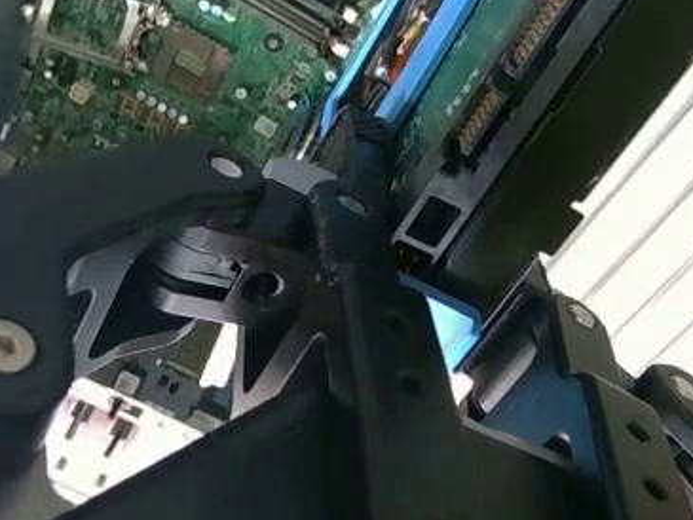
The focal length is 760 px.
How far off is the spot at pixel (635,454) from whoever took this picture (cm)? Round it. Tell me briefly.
Around 9 cm.
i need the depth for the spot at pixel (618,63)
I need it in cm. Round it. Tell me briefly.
About 11 cm from the camera.
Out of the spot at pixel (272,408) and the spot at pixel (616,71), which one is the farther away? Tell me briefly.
The spot at pixel (616,71), by depth.
